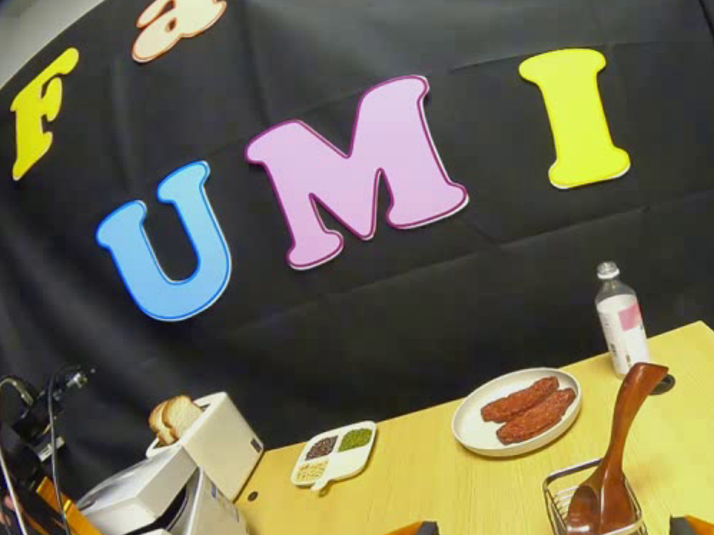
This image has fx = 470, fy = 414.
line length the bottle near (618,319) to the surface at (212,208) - 76.7 centimetres.
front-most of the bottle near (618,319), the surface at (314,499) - The bottle near (618,319).
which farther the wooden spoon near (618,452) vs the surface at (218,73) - The surface at (218,73).
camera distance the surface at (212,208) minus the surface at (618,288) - 34.2 centimetres.
